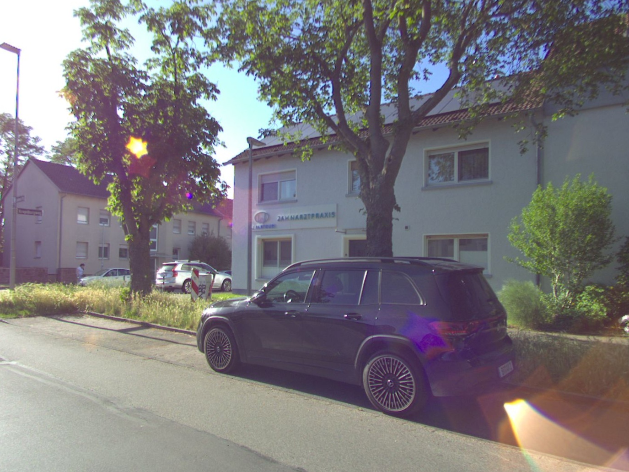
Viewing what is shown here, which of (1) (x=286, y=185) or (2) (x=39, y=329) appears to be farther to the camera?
(1) (x=286, y=185)

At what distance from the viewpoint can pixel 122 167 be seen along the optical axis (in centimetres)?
1256

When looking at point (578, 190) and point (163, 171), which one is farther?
point (578, 190)

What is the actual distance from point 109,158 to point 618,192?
45.9ft

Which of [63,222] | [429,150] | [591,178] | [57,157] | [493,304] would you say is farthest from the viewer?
[57,157]

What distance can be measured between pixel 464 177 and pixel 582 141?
3.41 m

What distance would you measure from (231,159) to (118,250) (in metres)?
21.9

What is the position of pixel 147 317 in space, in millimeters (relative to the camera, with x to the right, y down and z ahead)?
(-4321, 2063, 11421)

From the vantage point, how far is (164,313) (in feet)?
38.0

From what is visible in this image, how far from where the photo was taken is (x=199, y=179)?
48.7ft

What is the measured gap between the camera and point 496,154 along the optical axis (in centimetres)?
1516

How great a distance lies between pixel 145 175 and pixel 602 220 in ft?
38.9

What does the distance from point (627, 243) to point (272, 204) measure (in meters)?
12.4

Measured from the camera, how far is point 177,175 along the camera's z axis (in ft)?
37.3

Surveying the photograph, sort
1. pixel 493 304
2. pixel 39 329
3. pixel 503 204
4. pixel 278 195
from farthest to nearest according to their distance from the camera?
pixel 278 195 > pixel 503 204 > pixel 39 329 > pixel 493 304

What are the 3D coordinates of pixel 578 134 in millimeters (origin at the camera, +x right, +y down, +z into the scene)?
(7566, -2833, 14047)

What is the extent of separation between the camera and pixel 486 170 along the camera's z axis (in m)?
15.6

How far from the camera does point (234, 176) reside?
21.3 metres

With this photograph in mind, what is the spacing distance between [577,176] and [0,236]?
158 feet

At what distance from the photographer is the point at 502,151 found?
1506 centimetres

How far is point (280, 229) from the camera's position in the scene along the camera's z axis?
1955cm

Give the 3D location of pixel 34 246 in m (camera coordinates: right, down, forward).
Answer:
(-23.03, 0.85, 35.62)

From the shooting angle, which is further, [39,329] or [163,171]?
[163,171]
